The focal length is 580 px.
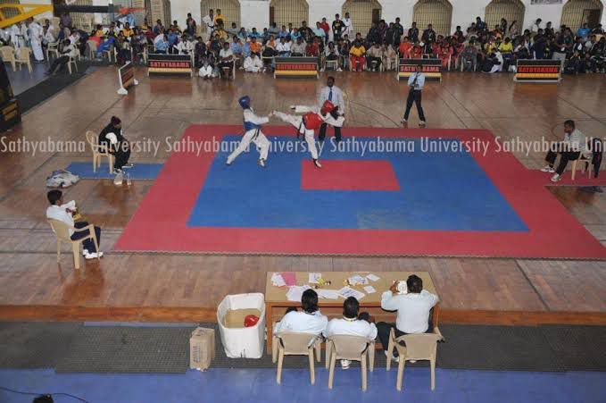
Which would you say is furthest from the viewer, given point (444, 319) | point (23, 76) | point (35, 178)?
point (23, 76)

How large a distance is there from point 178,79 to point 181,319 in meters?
13.7

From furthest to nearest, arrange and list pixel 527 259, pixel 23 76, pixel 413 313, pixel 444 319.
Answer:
pixel 23 76
pixel 527 259
pixel 444 319
pixel 413 313

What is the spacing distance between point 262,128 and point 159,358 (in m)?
8.42

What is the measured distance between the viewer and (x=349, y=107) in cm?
1592

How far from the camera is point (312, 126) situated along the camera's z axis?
10.8 meters

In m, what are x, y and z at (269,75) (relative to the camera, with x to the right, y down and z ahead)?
(-1.18, -4.37, 20.02)

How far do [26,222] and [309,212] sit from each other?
457cm

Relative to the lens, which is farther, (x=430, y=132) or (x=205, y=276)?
(x=430, y=132)

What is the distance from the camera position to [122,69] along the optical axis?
55.7 feet

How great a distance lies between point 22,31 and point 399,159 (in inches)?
658

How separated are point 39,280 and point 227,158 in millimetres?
5040

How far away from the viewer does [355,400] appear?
19.0 ft

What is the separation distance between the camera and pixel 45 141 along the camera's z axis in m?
12.8

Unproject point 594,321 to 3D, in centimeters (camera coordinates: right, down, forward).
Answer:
(354, 145, 699)

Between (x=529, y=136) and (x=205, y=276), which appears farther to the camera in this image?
(x=529, y=136)

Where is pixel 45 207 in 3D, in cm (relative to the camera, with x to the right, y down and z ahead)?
(-437, 11, 977)

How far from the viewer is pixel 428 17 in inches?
1035

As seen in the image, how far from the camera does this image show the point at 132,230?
9.03 metres

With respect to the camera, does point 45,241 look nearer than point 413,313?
No

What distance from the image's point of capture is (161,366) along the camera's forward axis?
619 cm

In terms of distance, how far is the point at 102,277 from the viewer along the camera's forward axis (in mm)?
7812

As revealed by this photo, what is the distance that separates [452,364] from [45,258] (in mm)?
5721
